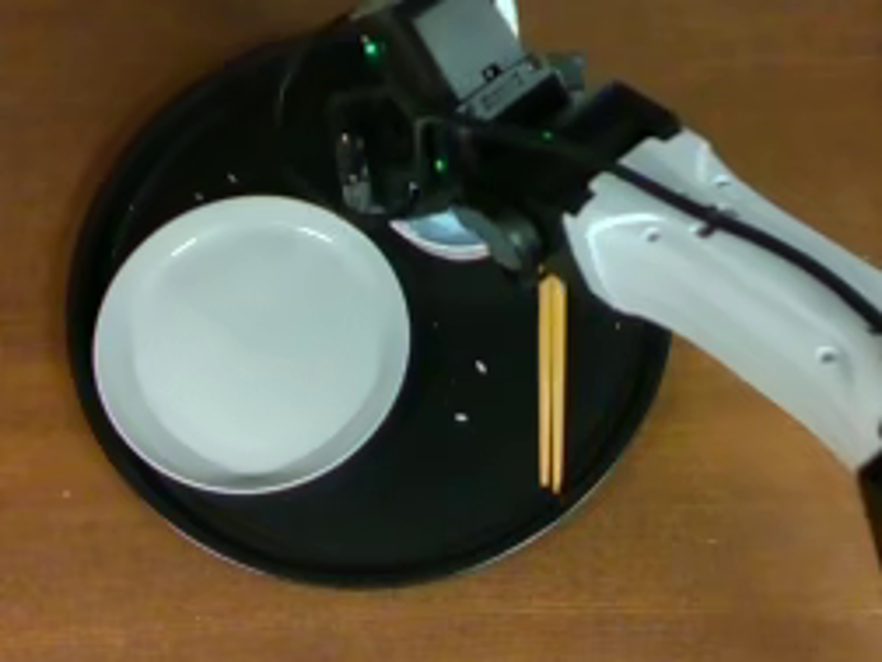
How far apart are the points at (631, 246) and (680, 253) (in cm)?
2.4
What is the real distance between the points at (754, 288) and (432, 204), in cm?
29.0
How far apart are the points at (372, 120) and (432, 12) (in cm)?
13.8
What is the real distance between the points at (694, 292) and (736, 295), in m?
0.023
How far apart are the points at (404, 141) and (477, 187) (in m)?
0.147
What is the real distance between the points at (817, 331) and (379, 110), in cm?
32.9
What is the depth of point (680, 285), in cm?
58.2
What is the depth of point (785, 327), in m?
0.538
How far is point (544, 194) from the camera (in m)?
0.622
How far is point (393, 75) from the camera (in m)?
0.702
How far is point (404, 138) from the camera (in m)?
0.804
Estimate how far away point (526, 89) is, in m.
0.689
